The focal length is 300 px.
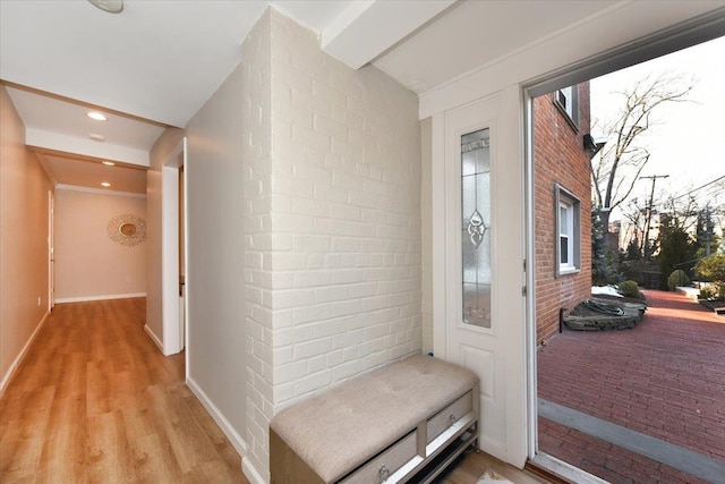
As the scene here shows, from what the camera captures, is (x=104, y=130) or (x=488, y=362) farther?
(x=104, y=130)

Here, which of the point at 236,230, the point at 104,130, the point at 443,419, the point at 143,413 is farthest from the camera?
the point at 104,130

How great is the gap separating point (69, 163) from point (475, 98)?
590 centimetres

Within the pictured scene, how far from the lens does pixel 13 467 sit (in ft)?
5.43

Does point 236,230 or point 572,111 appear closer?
point 236,230

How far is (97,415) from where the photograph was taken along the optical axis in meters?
2.19

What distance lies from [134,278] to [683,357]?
31.7 feet

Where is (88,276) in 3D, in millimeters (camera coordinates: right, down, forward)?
(-6219, 773, 6707)

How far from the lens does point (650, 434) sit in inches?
75.0

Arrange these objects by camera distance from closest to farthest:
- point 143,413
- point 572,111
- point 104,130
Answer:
point 143,413
point 104,130
point 572,111

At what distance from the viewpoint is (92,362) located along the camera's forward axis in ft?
10.5

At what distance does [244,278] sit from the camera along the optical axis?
1.68m

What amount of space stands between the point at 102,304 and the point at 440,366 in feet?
24.9

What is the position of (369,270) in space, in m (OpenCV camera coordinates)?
(0.05, 0.17, 1.81)

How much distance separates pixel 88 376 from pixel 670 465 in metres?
4.51

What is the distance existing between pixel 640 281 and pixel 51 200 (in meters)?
8.82

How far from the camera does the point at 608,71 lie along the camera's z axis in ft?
4.94

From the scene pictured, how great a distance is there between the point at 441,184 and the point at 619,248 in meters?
2.24

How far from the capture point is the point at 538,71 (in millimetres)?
1584

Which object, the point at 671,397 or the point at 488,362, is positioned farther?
the point at 671,397

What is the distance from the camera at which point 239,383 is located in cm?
181

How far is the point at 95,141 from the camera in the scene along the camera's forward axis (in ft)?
11.4

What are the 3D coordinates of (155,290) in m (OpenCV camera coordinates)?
(-2.68, 0.63, 3.82)
